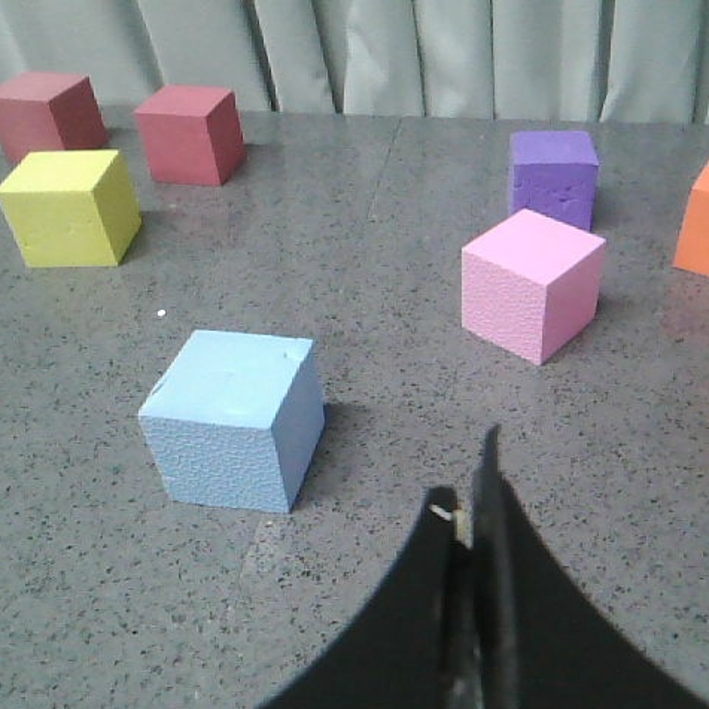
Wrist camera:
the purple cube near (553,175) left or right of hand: Right.
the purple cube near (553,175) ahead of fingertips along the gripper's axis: 429 millimeters.
